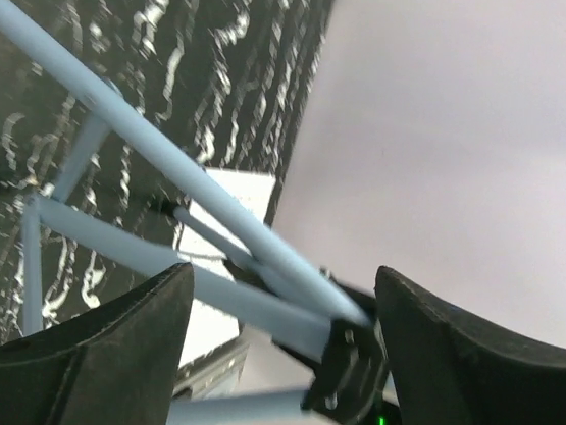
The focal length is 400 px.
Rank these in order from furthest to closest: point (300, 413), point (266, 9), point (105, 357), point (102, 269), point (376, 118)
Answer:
point (376, 118) → point (266, 9) → point (102, 269) → point (300, 413) → point (105, 357)

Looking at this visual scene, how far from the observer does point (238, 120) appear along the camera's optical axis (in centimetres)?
53.8

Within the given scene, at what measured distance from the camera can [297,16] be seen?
1.942 ft

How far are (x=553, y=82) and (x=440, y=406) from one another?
2.238ft

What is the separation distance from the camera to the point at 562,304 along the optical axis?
1.948ft

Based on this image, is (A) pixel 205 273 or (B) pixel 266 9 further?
(B) pixel 266 9

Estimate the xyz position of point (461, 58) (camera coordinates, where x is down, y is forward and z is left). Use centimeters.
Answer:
(-25.0, 64.9, -29.0)

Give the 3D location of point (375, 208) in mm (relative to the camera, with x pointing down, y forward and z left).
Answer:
(-7, 702, -163)

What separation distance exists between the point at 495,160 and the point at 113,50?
56.6 cm

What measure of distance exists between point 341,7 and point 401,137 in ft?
0.852

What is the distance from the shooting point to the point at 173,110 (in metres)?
0.422

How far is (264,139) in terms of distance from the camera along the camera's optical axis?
62.0 centimetres

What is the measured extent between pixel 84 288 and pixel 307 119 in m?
0.489

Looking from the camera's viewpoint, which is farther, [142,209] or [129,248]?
[142,209]

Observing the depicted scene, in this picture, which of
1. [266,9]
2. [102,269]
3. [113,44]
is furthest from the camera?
[266,9]

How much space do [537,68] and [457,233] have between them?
27.9cm

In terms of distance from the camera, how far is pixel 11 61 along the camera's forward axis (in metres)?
0.270

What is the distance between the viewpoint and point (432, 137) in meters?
0.666

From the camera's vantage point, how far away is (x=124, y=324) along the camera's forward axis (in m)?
0.088

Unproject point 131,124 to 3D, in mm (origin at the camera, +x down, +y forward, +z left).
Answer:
(-41, 190, 72)

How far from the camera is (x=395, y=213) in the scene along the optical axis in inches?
27.17

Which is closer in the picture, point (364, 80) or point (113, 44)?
point (113, 44)

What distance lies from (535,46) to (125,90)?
1.974 feet
